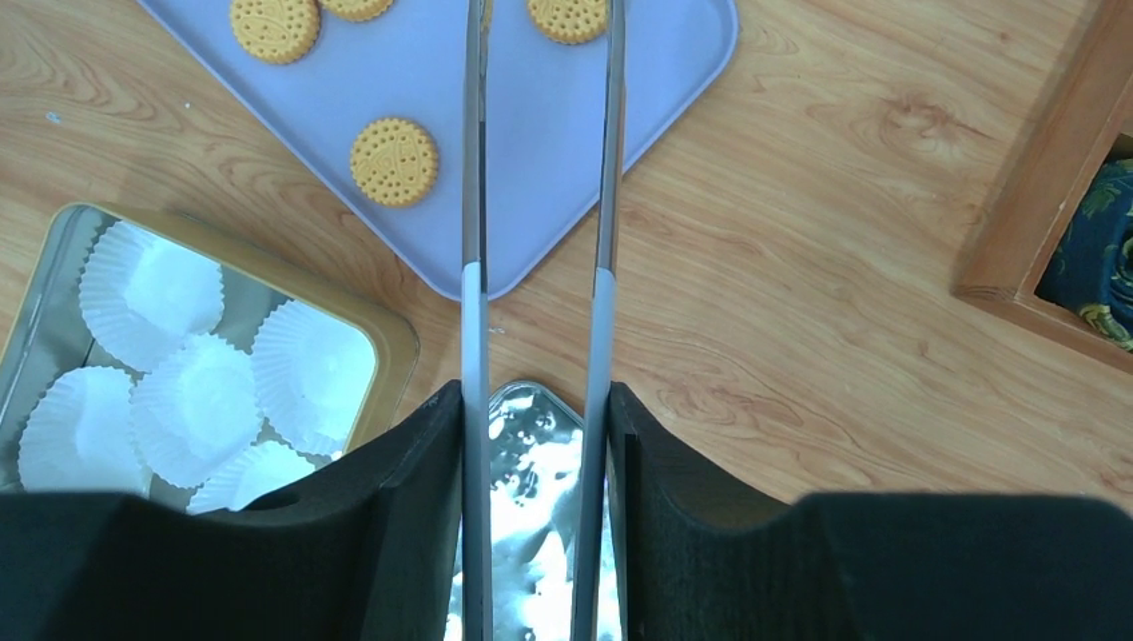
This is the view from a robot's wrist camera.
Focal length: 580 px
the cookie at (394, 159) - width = 48 millimeters.
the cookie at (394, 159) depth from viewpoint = 313 millimeters.
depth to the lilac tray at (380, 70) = 319 millimeters.
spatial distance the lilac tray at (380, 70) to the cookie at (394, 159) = 53 millimeters.
